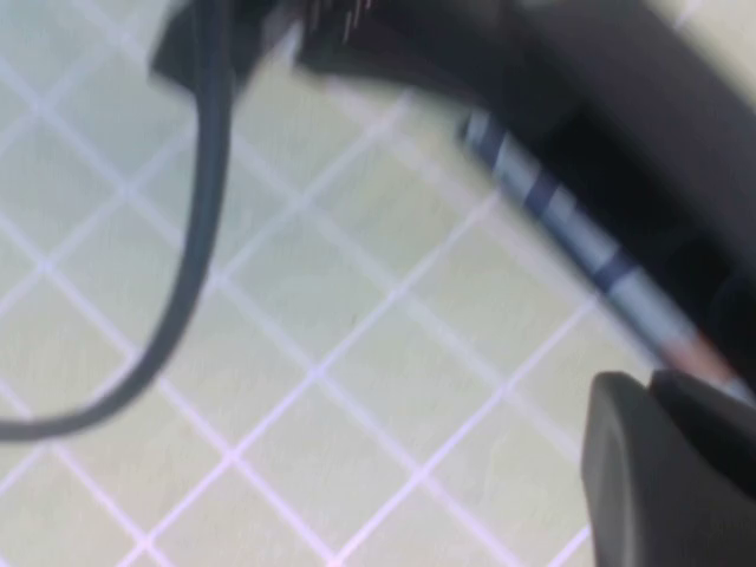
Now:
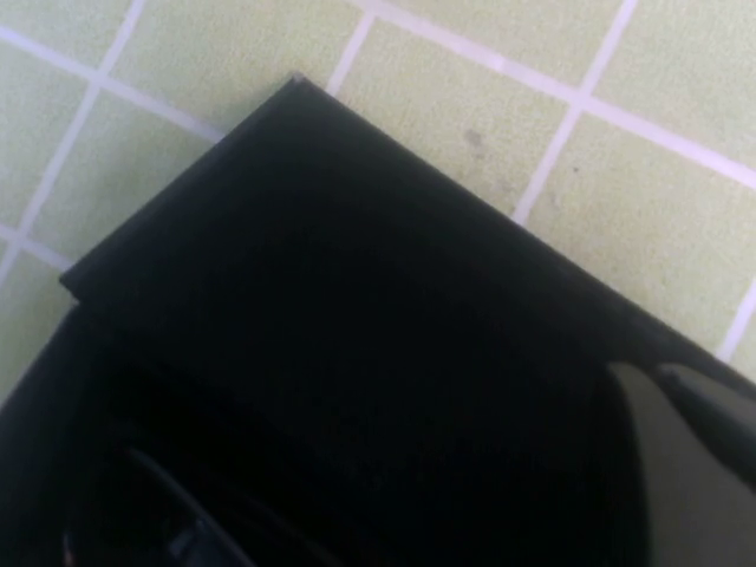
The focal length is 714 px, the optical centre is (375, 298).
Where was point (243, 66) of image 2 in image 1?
out of view
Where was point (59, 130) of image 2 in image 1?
out of view
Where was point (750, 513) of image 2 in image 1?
on the gripper
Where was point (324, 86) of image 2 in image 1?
out of view
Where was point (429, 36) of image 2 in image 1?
out of view
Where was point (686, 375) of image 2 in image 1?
on the gripper
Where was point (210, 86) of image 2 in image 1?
out of view
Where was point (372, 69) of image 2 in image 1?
out of view
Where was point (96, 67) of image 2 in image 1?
out of view
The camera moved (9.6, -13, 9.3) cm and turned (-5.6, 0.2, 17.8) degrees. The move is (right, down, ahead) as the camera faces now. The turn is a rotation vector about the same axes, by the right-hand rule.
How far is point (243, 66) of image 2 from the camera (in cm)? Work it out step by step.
Match in image 1: out of view, so can't triangulate
Estimated depth ≈ 15.4 cm
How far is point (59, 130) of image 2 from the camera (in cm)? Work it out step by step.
Match in image 1: out of view, so can't triangulate
Estimated depth ≈ 15.9 cm
